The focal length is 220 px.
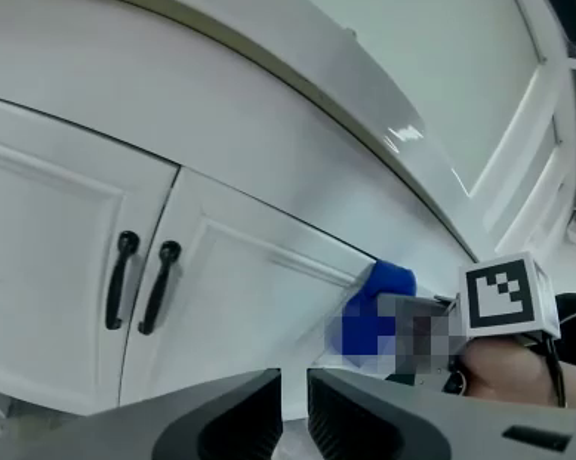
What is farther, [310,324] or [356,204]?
[310,324]

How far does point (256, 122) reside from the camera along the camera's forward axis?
16.8cm

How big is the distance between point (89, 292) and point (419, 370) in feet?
1.116

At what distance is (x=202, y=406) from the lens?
0.061m

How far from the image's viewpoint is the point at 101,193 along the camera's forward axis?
5.98 inches

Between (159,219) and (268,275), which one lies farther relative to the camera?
(268,275)

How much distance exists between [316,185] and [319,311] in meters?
0.176

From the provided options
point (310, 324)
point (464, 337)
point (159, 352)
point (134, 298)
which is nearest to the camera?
point (464, 337)

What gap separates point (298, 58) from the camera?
13.3cm

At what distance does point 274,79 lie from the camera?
0.513ft

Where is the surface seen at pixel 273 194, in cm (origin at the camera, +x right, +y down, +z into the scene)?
(-1.3, -3.2, 19.9)

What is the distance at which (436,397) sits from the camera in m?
0.058

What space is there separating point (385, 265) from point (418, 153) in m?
0.140

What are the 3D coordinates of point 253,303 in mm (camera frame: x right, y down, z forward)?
(-41, 86, 250)

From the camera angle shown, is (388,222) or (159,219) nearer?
(159,219)

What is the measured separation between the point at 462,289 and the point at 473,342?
0.150 ft

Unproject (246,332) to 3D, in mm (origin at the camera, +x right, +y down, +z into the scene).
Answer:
(-55, 131, 268)

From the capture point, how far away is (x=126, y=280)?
0.188 meters

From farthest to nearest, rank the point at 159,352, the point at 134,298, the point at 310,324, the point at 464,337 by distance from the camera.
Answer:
1. the point at 310,324
2. the point at 159,352
3. the point at 134,298
4. the point at 464,337

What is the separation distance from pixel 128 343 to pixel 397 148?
36.2cm

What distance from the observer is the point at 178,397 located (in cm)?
6.6

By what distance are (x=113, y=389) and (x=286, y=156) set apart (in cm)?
40.6

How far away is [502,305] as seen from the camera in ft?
0.399
